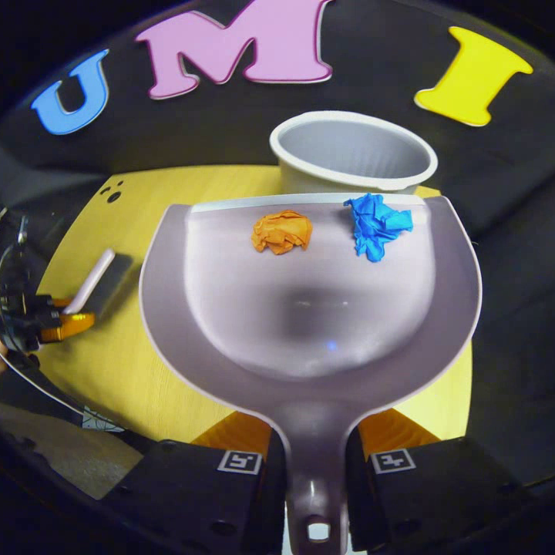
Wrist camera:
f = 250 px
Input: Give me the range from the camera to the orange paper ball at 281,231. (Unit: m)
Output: The camera is 0.163 m from the orange paper ball at 281,231.
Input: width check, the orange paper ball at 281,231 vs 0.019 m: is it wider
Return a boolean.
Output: true
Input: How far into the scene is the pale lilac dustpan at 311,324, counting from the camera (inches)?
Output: 6.3 in from the camera.
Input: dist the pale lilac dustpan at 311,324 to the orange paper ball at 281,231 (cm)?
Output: Close to 7.4 cm.
